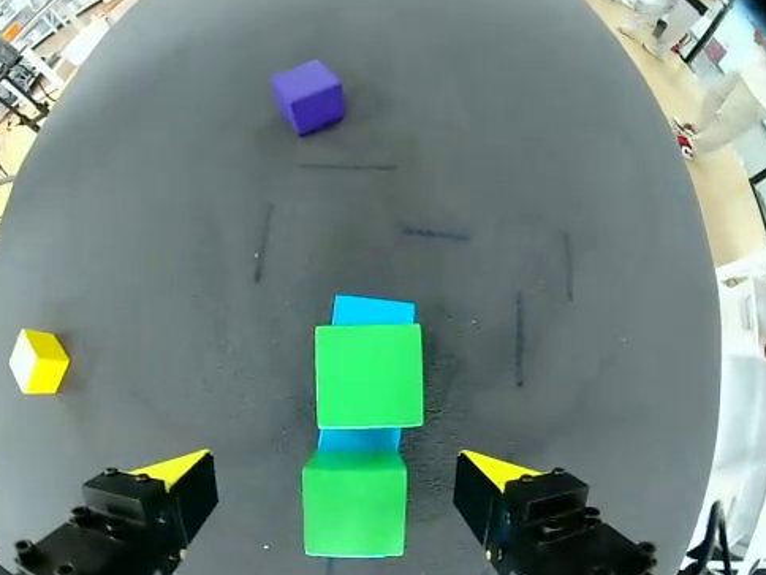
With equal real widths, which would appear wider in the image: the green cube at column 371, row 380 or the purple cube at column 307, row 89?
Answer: The green cube
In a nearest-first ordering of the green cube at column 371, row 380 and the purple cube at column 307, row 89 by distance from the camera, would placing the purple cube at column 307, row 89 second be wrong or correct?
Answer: Correct
